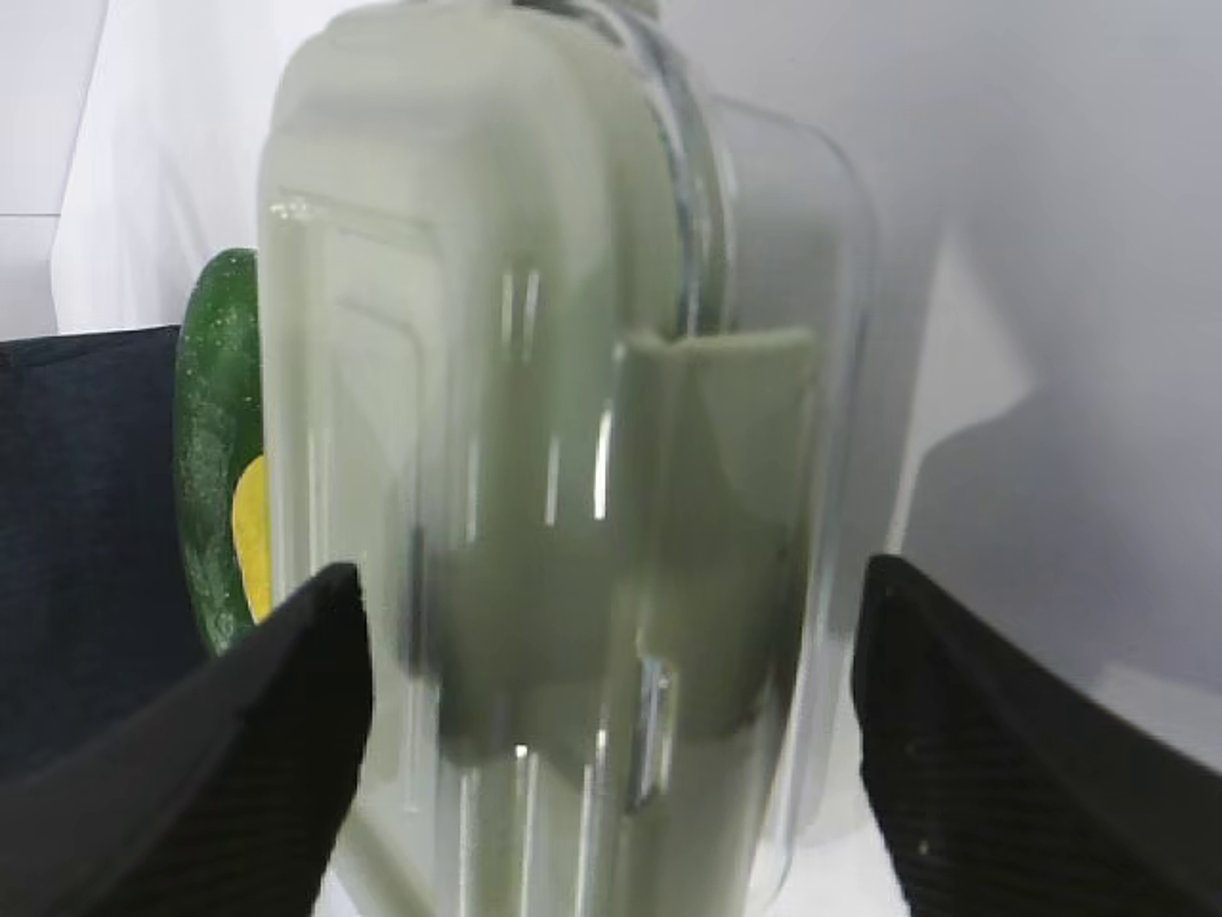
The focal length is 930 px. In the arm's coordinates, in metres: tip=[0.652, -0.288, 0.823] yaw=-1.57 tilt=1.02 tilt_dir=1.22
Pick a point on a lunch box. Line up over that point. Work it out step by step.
Lunch box: pixel (554, 476)
Spot straight below the gripper: (606, 620)
Offset right in the image ~ 0.020 m, ignoring height (the point only appears left of the landing spot because of the viewpoint)
Offset up in the image ~ 0.024 m
Image right, in the arm's axes = (cos(yaw), sin(yaw)) = (cos(-1.57), sin(-1.57)) = (0.001, -1.000)
Image up, in the arm's axes = (-sin(yaw), cos(yaw)) = (1.000, 0.001)
Move = offset right * image right + offset up * image up = 0.020 * (0.001, -1.000) + 0.024 * (1.000, 0.001) = (0.024, -0.020) m
Target = tip + move = (0.652, -0.288) + (0.024, -0.020) = (0.676, -0.308) m
Distance to move = sqrt(0.024**2 + (-0.020)**2) = 0.031 m
Lined up before moving (within 0.02 m)? 0.031 >= 0.02, so no
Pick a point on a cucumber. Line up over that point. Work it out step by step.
Cucumber: pixel (216, 440)
Spot straight below the gripper: (606, 620)
Offset right in the image ~ -0.222 m
Offset up in the image ~ -0.004 m
Image right, in the arm's axes = (cos(yaw), sin(yaw)) = (cos(-1.57), sin(-1.57)) = (0.001, -1.000)
Image up, in the arm's axes = (-sin(yaw), cos(yaw)) = (1.000, 0.001)
Move = offset right * image right + offset up * image up = -0.222 * (0.001, -1.000) + (-0.004) * (1.000, 0.001) = (-0.004, 0.222) m
Target = tip + move = (0.652, -0.288) + (-0.004, 0.222) = (0.648, -0.066) m
Distance to move = sqrt((-0.004)**2 + 0.222**2) = 0.222 m
Lined up before moving (within 0.02 m)? 0.222 >= 0.02, so no
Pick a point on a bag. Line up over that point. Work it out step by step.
Bag: pixel (86, 537)
Spot straight below the gripper: (606, 620)
Offset right in the image ~ -0.319 m
Offset up in the image ~ -0.052 m, ignoring height (the point only appears above the landing spot because of the viewpoint)
Image right, in the arm's axes = (cos(yaw), sin(yaw)) = (cos(-1.57), sin(-1.57)) = (0.001, -1.000)
Image up, in the arm's axes = (-sin(yaw), cos(yaw)) = (1.000, 0.001)
Move = offset right * image right + offset up * image up = -0.319 * (0.001, -1.000) + (-0.052) * (1.000, 0.001) = (-0.052, 0.319) m
Target = tip + move = (0.652, -0.288) + (-0.052, 0.319) = (0.600, 0.031) m
Distance to move = sqrt((-0.052)**2 + 0.319**2) = 0.323 m
Lined up before moving (within 0.02 m)? 0.323 >= 0.02, so no
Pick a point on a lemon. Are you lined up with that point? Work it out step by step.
Lemon: pixel (249, 537)
Spot straight below the gripper: (606, 620)
Offset right in the image ~ -0.160 m
Offset up in the image ~ -0.022 m, ignoring height (the point only appears above the landing spot because of the viewpoint)
Image right, in the arm's axes = (cos(yaw), sin(yaw)) = (cos(-1.57), sin(-1.57)) = (0.001, -1.000)
Image up, in the arm's axes = (-sin(yaw), cos(yaw)) = (1.000, 0.001)
Move = offset right * image right + offset up * image up = -0.160 * (0.001, -1.000) + (-0.022) * (1.000, 0.001) = (-0.022, 0.160) m
Target = tip + move = (0.652, -0.288) + (-0.022, 0.160) = (0.630, -0.128) m
Distance to move = sqrt((-0.022)**2 + 0.160**2) = 0.162 m
Lined up (within 0.02 m)? 0.162 >= 0.02, so no
